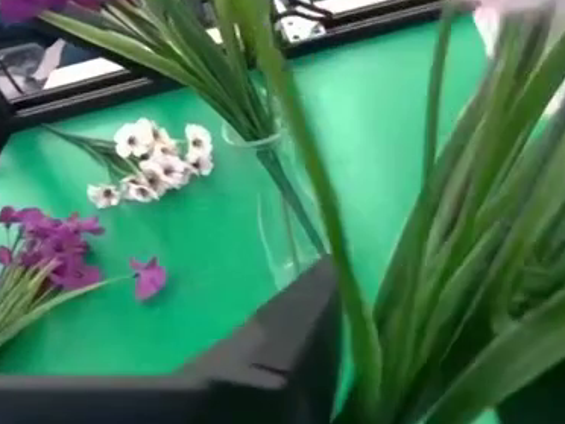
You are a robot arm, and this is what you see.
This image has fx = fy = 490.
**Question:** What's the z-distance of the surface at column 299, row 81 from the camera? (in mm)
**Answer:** 621 millimetres

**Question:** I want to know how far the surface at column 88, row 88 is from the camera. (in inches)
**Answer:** 29.0 inches

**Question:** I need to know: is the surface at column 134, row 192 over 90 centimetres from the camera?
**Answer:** no

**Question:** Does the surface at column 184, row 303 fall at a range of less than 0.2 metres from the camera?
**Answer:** no

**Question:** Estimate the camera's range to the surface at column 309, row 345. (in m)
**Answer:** 0.067 metres

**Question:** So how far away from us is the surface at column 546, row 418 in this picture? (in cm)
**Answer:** 6.8 centimetres

